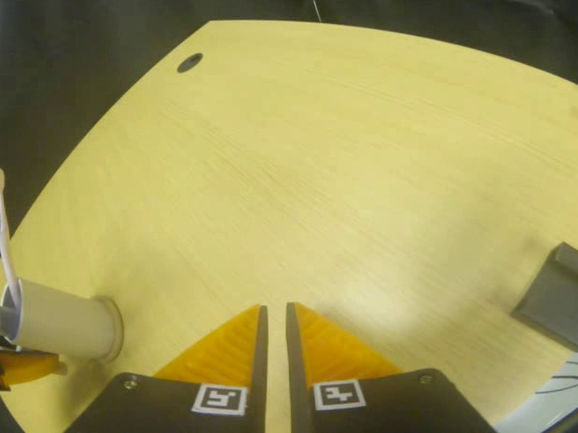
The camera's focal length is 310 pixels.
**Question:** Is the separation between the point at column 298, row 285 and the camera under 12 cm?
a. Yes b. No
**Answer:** b.

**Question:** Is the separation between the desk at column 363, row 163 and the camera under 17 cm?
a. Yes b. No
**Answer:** b.

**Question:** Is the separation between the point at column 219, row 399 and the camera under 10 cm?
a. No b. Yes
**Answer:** b.

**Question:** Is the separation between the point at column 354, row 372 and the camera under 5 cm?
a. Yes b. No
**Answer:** b.

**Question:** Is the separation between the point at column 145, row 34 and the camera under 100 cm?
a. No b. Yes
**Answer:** b.

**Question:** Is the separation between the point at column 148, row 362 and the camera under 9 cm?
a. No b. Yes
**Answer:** a.

